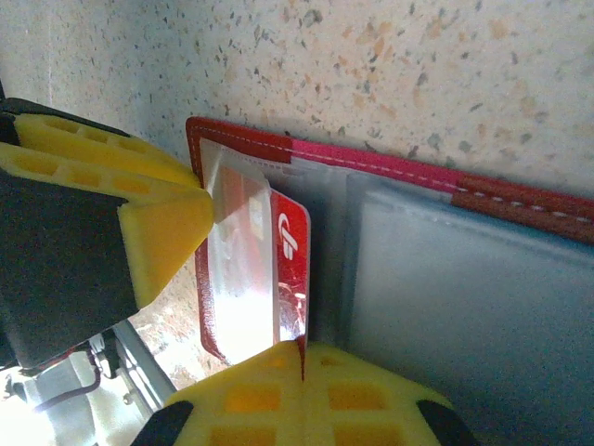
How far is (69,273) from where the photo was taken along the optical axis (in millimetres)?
93

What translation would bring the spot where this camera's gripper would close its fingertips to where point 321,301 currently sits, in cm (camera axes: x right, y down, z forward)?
(0.5, -1.5, 0.4)

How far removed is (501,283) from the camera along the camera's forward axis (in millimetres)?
62

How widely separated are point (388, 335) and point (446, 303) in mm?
18

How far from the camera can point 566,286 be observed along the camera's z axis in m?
0.06

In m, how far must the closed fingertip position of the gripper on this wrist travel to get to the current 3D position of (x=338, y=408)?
0.02

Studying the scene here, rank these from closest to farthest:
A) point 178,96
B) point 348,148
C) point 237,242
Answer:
point 348,148
point 237,242
point 178,96

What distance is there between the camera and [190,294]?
181 mm

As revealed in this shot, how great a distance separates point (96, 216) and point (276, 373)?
2.30 inches

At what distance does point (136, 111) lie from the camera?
0.562ft

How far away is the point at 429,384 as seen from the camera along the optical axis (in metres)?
0.08

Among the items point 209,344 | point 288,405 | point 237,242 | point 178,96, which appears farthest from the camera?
point 209,344

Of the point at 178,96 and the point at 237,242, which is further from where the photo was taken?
the point at 178,96

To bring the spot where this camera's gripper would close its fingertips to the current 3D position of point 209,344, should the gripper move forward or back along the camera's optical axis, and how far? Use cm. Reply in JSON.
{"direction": "forward", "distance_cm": 6.6}

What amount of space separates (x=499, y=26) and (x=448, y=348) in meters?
0.06

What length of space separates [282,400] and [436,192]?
4.8cm

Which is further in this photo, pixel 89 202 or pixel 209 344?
pixel 209 344

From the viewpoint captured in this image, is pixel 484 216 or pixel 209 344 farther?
pixel 209 344

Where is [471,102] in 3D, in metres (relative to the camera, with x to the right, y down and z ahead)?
(0.031, -0.022, 0.063)

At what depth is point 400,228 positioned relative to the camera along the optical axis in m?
0.07

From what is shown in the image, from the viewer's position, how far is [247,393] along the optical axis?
0.07m

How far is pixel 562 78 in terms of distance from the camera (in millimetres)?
53

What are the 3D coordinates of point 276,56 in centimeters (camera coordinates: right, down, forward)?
(-0.6, -4.5, 9.5)

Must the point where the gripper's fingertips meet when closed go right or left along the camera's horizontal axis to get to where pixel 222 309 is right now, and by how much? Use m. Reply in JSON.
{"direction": "left", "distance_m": 0.030}

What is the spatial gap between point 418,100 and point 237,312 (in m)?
0.09

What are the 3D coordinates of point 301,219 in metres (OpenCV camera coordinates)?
(0.001, -0.002, 0.084)
